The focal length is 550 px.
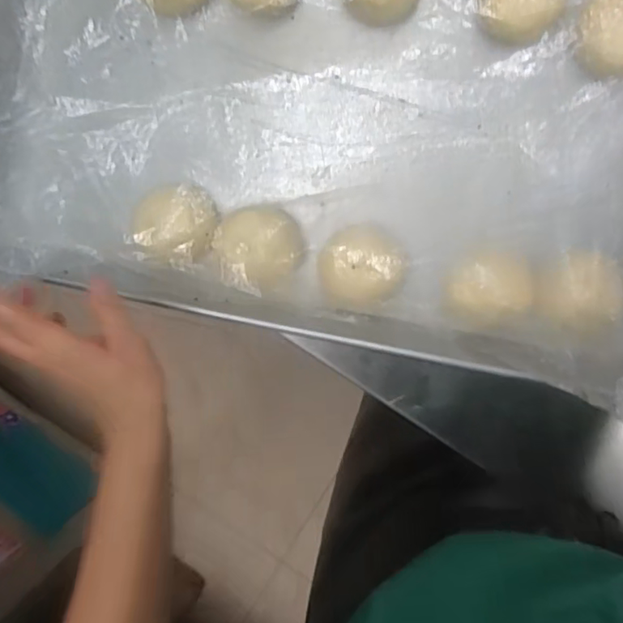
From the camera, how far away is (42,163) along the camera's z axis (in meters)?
0.507

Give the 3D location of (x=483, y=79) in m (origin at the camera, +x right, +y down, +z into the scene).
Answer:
(0.139, -0.188, 0.406)

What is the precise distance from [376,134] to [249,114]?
11.5cm

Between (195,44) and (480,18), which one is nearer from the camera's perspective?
(480,18)

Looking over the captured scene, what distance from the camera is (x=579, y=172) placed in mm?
395

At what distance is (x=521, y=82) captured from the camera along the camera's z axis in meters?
0.396

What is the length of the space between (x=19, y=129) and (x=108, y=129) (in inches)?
3.27

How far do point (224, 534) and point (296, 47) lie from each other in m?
1.465

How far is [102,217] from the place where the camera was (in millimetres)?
506

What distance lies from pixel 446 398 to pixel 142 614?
260 millimetres

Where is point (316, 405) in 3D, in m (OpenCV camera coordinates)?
(0.020, 0.221, 1.439)

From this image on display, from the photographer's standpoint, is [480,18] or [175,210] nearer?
[480,18]

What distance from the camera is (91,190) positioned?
0.503 metres

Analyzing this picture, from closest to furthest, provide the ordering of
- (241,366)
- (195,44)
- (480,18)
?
(480,18) → (195,44) → (241,366)

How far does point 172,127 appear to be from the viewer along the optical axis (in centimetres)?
48.1

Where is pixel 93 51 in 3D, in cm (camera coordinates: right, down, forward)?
(-18.7, -22.7, 46.3)

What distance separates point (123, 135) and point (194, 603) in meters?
1.469

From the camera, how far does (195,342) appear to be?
58.18 inches

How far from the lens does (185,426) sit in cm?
156.1

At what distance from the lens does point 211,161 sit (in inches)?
18.72

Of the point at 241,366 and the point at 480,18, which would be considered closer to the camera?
the point at 480,18

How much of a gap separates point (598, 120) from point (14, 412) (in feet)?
4.968

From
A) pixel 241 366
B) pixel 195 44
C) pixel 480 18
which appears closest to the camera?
pixel 480 18
